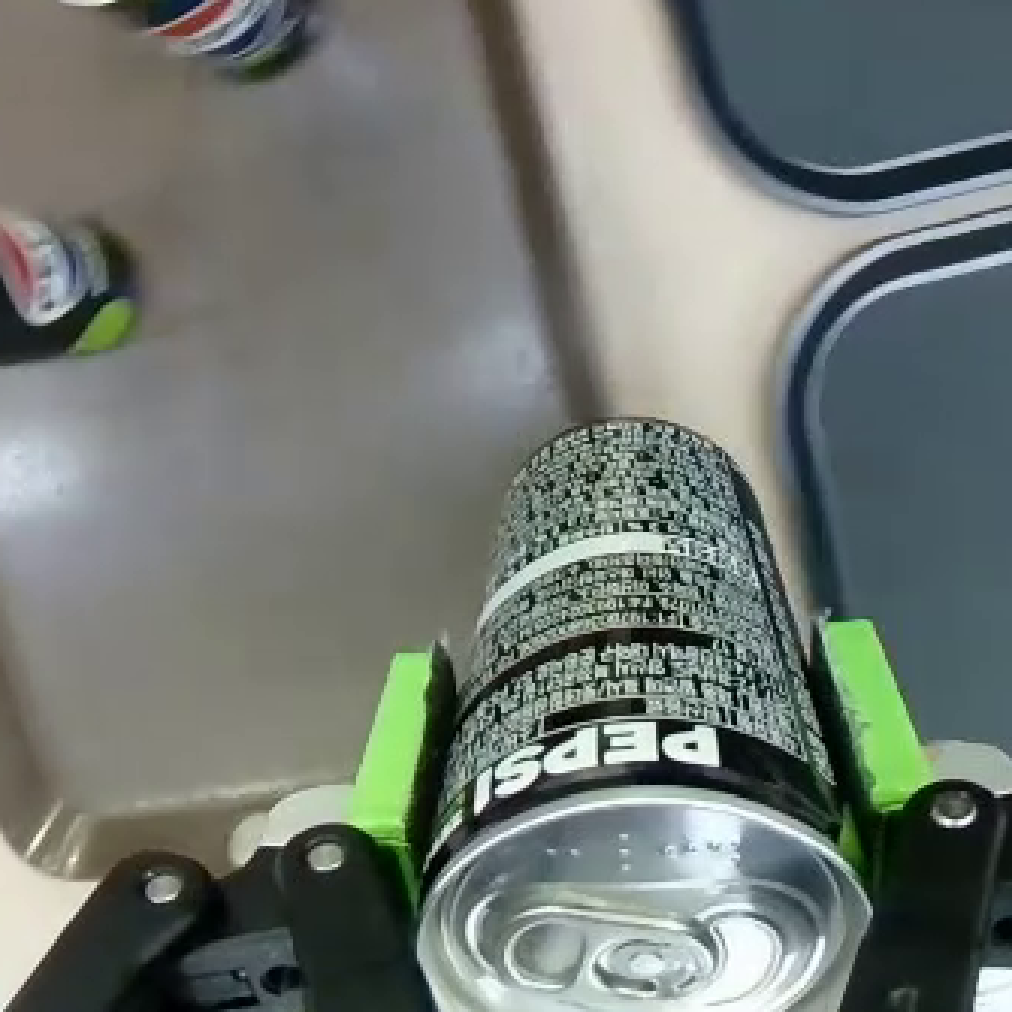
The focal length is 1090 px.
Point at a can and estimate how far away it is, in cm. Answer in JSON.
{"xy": [638, 886], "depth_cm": 9.9}
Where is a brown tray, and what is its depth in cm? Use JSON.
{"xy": [176, 539], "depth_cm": 38.3}
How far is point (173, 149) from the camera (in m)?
0.366
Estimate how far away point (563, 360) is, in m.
0.368
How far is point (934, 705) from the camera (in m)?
0.377
